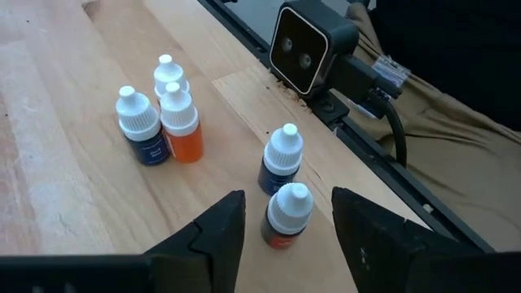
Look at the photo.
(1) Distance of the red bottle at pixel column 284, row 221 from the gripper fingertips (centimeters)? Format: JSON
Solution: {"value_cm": 1.2}
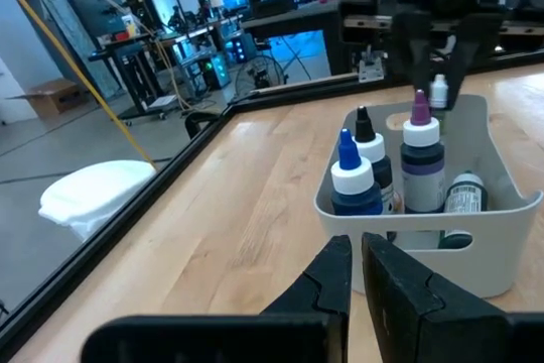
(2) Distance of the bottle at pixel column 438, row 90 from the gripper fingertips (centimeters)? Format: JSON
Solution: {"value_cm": 19.3}
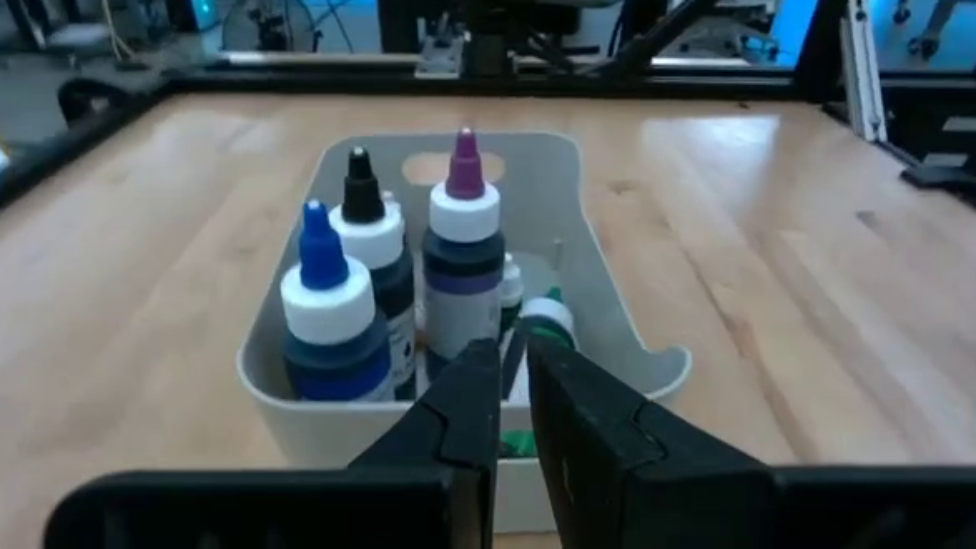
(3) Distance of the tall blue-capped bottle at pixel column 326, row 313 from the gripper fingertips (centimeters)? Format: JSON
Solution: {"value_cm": 6.6}
